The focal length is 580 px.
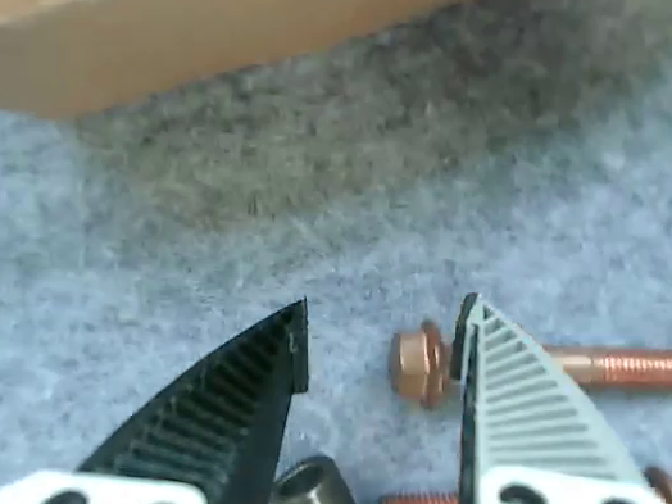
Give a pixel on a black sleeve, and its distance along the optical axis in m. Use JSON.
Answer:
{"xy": [313, 502], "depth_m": 0.125}

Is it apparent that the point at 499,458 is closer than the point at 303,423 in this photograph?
Yes

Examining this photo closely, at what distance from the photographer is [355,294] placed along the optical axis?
13.7 centimetres

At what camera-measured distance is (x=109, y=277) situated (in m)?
0.137

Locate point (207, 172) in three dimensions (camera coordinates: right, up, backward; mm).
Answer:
(-30, 19, -135)

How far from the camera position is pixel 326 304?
138 mm

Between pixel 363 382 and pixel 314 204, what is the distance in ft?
0.144

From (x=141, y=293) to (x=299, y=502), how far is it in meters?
0.059

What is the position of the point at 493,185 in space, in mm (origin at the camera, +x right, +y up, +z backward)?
(37, 16, -134)

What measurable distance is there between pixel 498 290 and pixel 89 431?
103 millimetres

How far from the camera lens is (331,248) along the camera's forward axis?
136mm

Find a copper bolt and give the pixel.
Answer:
[568, 367]

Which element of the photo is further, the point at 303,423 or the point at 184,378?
the point at 303,423

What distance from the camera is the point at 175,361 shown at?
139 mm

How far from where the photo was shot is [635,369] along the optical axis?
130 millimetres

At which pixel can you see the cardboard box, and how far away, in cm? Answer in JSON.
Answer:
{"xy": [185, 0], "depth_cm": 8.3}

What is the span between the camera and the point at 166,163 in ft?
0.441

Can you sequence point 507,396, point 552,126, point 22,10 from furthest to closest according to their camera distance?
point 552,126
point 507,396
point 22,10

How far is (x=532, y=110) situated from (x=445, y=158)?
0.023m

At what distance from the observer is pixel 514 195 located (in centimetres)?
13.5
